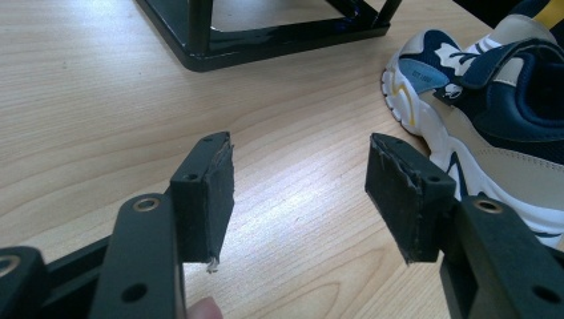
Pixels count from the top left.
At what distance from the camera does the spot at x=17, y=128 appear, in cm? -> 15.8 cm
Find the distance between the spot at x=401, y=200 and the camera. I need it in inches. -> 3.4 in
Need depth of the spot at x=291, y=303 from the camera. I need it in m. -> 0.145 m
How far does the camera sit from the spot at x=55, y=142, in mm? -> 159 mm
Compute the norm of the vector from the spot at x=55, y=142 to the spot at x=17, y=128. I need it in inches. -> 0.8 in
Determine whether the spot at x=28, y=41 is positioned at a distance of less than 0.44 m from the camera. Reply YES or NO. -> YES
